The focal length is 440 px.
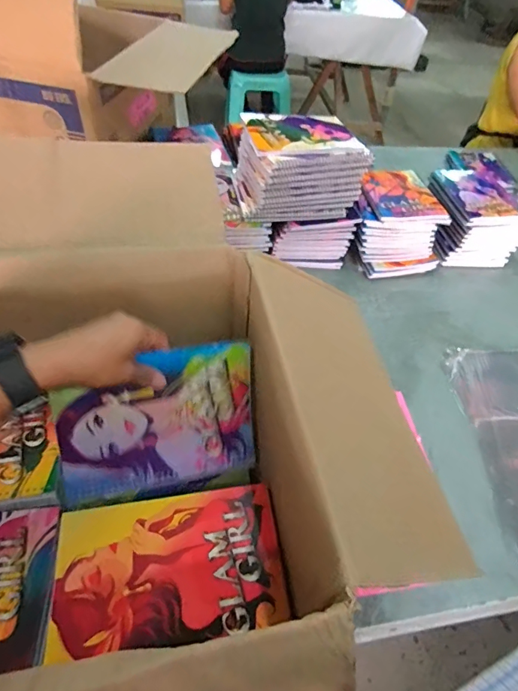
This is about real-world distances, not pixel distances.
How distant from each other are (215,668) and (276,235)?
71.9cm

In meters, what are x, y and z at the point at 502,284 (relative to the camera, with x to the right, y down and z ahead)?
(0.530, -0.132, 0.914)

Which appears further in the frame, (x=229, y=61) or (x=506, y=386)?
(x=229, y=61)

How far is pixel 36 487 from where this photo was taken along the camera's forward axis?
0.455 meters

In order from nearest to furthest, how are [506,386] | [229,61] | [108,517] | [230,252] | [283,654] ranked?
[283,654]
[108,517]
[230,252]
[506,386]
[229,61]

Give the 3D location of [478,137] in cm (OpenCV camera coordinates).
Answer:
(81.5, -77.0, 154.9)

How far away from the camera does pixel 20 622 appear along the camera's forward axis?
38.1cm

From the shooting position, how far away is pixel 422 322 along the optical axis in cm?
81.9

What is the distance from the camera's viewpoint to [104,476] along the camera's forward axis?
47.1cm

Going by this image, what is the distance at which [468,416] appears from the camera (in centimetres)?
67.8

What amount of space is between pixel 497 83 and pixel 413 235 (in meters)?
0.991

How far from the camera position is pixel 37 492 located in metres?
0.453

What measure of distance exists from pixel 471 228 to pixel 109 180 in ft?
2.339

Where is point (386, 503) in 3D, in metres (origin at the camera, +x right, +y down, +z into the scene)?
(0.123, 0.151, 0.417)

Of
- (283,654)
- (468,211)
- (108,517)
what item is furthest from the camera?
(468,211)

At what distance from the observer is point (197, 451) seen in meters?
0.495

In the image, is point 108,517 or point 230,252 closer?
point 108,517

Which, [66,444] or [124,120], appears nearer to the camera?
[66,444]

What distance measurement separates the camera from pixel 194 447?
19.41 inches

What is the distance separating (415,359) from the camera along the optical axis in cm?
75.7

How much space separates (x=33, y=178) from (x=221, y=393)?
32.6 cm

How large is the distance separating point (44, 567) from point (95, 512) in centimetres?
5.8

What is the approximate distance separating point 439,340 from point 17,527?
69.3 cm
